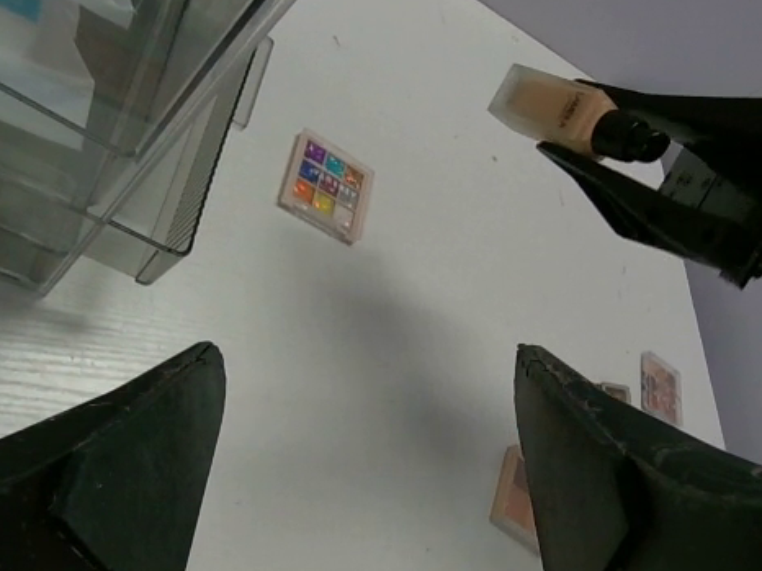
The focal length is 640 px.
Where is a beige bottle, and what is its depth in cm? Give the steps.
Position in the image: (553, 108)
Edge pixels: (543, 140), (562, 79)
Size in the image = √((562 - 543)² + (140 - 79)²) = 64 px
True size ≈ 3.3 cm
Distance from the camera = focal length × true size / size in the image = 640 × 3.3 / 64 = 33.0 cm
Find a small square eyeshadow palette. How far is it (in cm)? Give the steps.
Position in the image: (327, 188)
Edge pixels: (287, 165), (366, 209)
Size in the image = √((366 - 287)² + (209 - 165)²) = 90 px
True size ≈ 7.4 cm
Distance from the camera = focal length × true size / size in the image = 640 × 7.4 / 90 = 52.6 cm
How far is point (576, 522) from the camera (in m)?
0.10
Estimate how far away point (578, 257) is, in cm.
72.0
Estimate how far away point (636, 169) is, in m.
0.73
